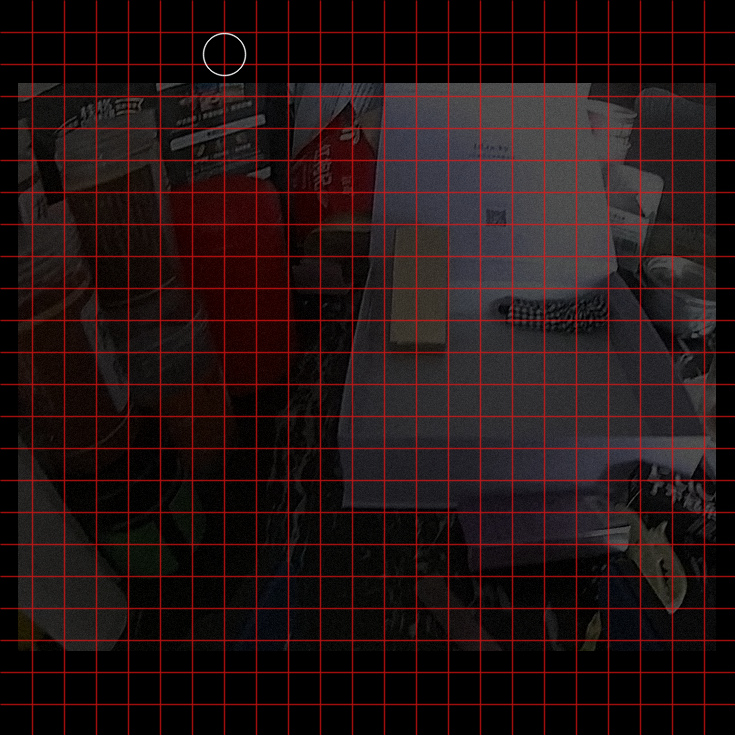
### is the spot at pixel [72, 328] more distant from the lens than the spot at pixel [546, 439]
no

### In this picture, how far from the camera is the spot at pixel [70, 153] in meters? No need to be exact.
roughly 0.23 metres

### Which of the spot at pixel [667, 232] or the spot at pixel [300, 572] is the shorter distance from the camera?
the spot at pixel [300, 572]

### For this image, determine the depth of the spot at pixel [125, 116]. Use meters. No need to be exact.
roughly 0.23 metres

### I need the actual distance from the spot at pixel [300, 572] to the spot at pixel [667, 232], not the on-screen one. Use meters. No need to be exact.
roughly 0.56 metres

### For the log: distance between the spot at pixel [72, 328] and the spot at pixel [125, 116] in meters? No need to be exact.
roughly 0.12 metres

